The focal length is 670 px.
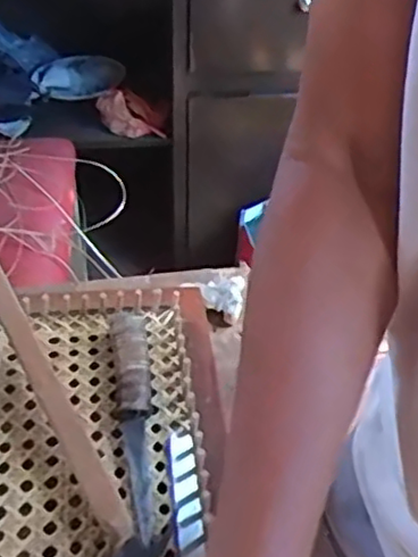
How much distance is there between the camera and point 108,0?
4.438 ft

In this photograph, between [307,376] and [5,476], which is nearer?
[307,376]

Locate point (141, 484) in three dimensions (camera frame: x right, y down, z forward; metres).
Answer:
(-0.044, 0.138, 0.512)

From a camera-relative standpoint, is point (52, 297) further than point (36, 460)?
Yes

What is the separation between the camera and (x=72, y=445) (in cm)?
52.7

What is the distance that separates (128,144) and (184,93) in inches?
6.55

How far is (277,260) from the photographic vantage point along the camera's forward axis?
331mm

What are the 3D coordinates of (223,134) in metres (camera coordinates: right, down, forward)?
(0.031, -0.334, 1.533)

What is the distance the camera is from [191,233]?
1600 mm

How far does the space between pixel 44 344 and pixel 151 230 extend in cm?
94.7

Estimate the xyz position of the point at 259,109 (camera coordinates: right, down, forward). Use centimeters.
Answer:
(12.3, -42.1, 162.7)

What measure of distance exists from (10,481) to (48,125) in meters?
0.994

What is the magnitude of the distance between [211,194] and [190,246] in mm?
130

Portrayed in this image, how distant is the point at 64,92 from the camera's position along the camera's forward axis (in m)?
1.562

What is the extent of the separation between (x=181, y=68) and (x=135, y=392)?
0.905 m

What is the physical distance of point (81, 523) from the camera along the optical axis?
1.613ft

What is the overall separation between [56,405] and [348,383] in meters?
0.273

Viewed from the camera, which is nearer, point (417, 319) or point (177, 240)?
point (417, 319)

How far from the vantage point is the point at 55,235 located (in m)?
1.106

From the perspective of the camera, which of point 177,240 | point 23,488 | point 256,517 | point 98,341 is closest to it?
point 256,517

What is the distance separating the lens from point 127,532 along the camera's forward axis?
473 millimetres

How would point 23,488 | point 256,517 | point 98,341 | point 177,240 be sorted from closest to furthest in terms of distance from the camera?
point 256,517
point 23,488
point 98,341
point 177,240

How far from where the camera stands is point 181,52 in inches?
50.37
